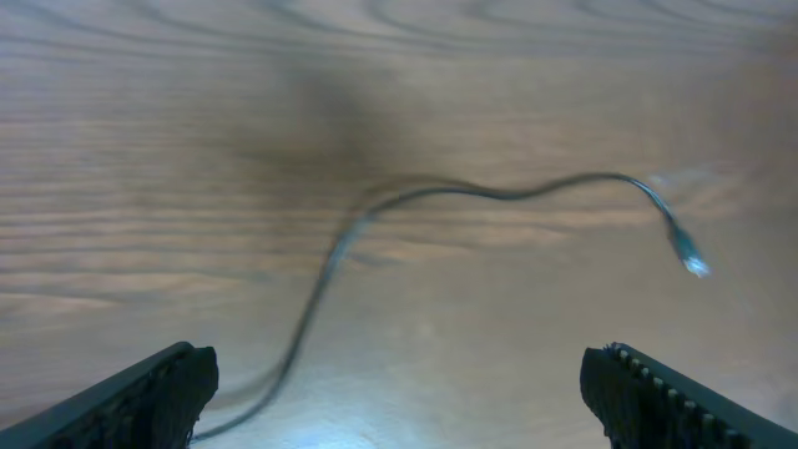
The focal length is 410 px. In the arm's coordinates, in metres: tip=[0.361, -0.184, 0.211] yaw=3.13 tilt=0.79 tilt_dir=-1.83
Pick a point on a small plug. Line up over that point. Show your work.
Small plug: at (686, 248)
Where the gripper would land: (329, 355)
Offset right in the picture: about 0.340 m
Offset up in the picture: about 0.102 m
Picture right, in the arm's axes = (cos(yaw), sin(yaw)) = (cos(3.13), sin(3.13)) = (-1.000, 0.012)
Picture up, in the arm's axes = (-sin(yaw), cos(yaw)) = (-0.012, -1.000)
Move = offset right * picture right + offset up * picture up = 0.340 * (-1.000, 0.012) + 0.102 * (-0.012, -1.000) = (-0.341, -0.098) m
Target = tip + move = (0.361, -0.184) + (-0.341, -0.098) = (0.020, -0.282) m
Length of the move = sqrt((-0.341)^2 + (-0.098)^2) = 0.355 m
Already lined up (within 0.02 m)? 0.355 >= 0.02, so no
